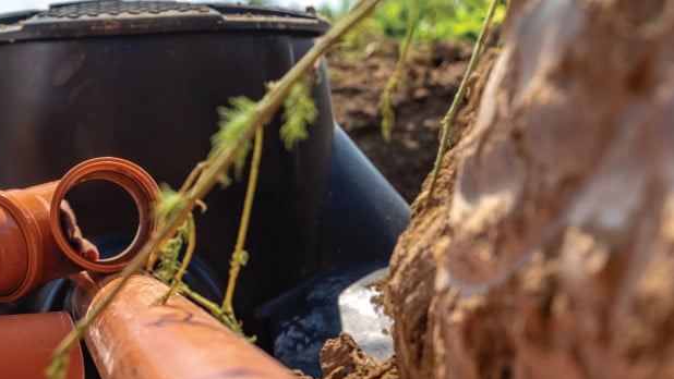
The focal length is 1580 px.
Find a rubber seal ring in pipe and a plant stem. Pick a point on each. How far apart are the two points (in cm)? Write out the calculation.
Rubber seal ring in pipe: pixel (125, 182), depth ≈ 170.1 cm
Plant stem: pixel (242, 228), depth ≈ 120.6 cm
Gap across the image ≈ 17.3 cm
Depth gap = 170.1 - 120.6 = 49.5 cm
Straight-line distance = sqrt(gap across the image^2 + depth gap^2) = sqrt(17.3^2 + 49.5^2) = 52.4 cm
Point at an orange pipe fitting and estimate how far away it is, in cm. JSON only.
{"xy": [19, 235], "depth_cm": 165.3}
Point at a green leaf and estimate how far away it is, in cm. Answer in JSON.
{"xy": [235, 130], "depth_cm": 111.1}
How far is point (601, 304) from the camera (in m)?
0.931
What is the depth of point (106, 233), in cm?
192.9
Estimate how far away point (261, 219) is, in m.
1.995
